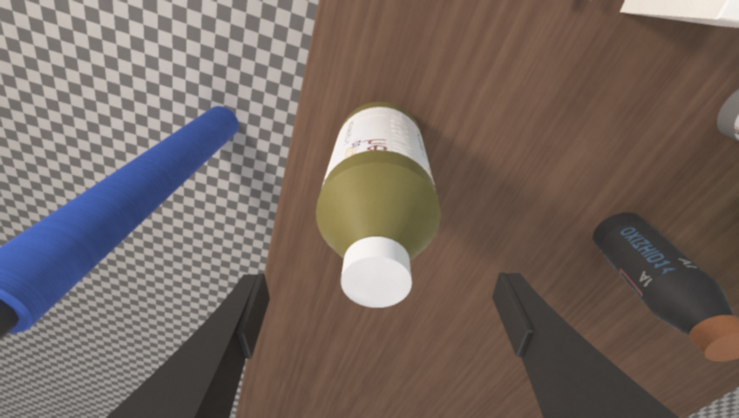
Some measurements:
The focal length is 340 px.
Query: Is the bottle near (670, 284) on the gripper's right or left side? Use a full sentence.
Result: With the gripper as reference, the bottle near (670, 284) sits to the right.
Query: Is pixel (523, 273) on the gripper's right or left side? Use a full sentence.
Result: With the gripper as reference, pixel (523, 273) sits to the right.
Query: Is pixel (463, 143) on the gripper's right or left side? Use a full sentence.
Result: With the gripper as reference, pixel (463, 143) sits to the right.
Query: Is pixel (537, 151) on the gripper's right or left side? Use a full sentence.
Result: With the gripper as reference, pixel (537, 151) sits to the right.
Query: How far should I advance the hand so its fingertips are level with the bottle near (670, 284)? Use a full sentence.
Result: The gripper's remaining advance to be level with the bottle near (670, 284) is 7.3 cm.
